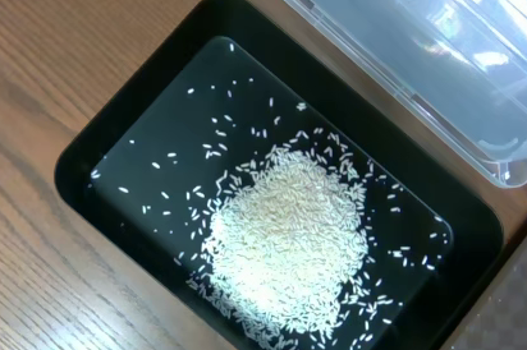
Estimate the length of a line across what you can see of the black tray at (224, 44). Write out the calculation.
Real span: about 28.4 cm
Edge pixels: (131, 79), (439, 342)
Span in pixels = sqrt((439 - 131)^2 + (342 - 79)^2) = 405 px
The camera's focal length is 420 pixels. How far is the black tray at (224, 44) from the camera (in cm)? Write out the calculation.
Depth = focal length * real span / span in pixels = 420 * 28.4 / 405 = 29.5 cm
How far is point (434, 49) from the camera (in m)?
0.284
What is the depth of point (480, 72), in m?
0.267
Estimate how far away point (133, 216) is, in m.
0.310
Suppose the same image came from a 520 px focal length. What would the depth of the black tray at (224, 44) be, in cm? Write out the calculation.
Depth = focal length * real span / span in pixels = 520 * 28.4 / 405 = 36.5 cm
